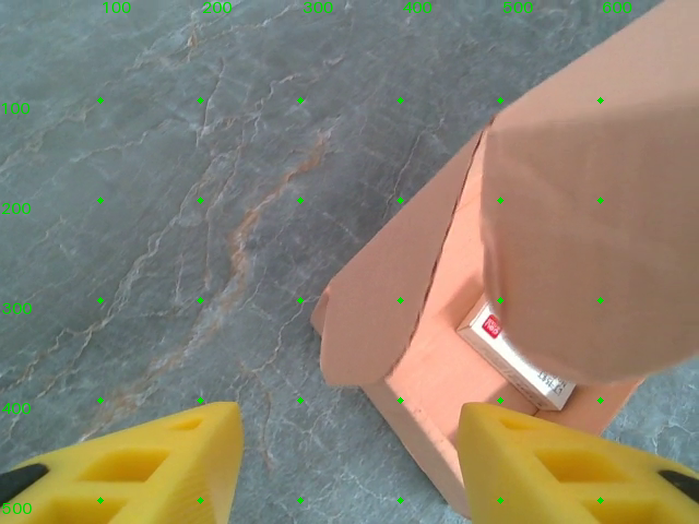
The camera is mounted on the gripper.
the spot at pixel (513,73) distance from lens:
27 cm
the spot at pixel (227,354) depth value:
18 cm
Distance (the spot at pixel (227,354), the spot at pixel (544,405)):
14 cm
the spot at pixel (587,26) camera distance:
30 cm
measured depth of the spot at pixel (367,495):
18 cm
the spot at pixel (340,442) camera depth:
18 cm
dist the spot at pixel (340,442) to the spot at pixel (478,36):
26 cm
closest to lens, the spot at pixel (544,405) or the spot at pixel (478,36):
the spot at pixel (544,405)
